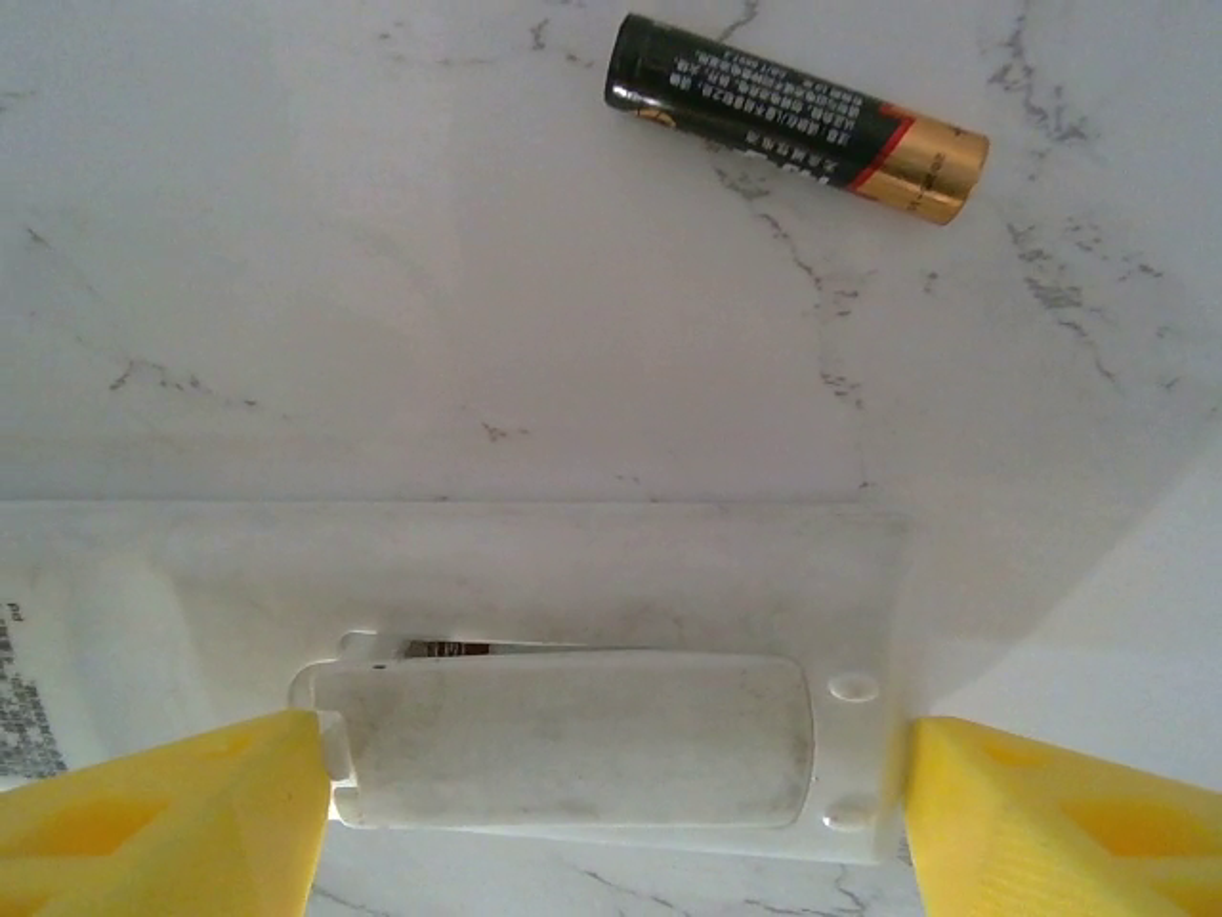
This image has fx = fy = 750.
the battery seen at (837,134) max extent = 1.7 inches.
